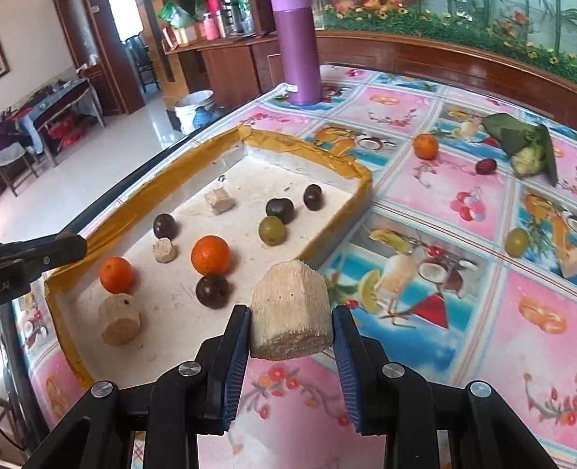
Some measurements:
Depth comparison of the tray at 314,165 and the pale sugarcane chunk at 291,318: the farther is the tray.
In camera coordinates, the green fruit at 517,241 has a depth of 203 millimeters.
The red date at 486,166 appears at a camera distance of 287 millimeters.
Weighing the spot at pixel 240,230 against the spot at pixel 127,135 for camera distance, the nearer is the spot at pixel 240,230.
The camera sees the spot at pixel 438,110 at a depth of 404 millimeters.
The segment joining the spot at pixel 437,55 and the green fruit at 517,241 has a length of 1101 millimeters.
